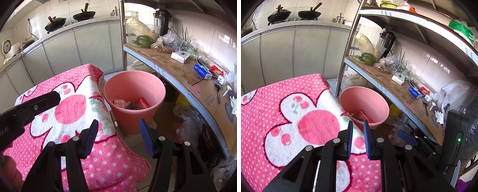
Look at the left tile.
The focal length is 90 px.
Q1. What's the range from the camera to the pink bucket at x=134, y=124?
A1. 29.7 cm.

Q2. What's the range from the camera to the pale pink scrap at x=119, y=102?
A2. 39.7 cm.

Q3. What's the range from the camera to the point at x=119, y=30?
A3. 84.3 cm.

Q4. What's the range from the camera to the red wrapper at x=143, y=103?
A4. 42.1 cm.

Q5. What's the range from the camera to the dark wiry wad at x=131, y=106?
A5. 40.6 cm.

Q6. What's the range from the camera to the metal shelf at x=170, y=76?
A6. 27.0 cm.

